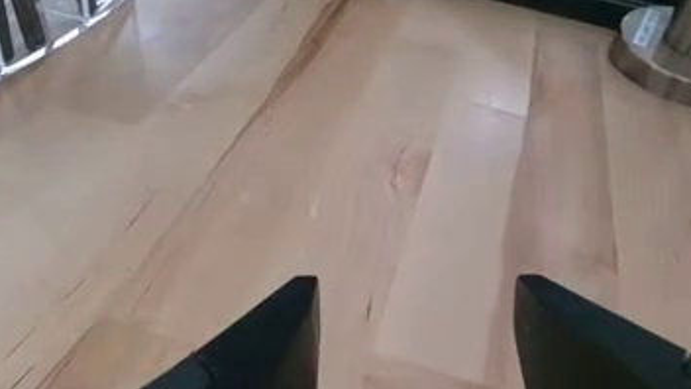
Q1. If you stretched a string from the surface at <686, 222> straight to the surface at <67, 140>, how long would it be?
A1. ~29.4 cm

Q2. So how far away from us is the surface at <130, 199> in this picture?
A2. Roughly 26.6 cm from the viewpoint.

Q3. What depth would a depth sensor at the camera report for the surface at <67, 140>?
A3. That's 29.0 cm.

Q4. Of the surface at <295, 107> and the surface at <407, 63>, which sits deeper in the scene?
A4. It would be the surface at <407, 63>.

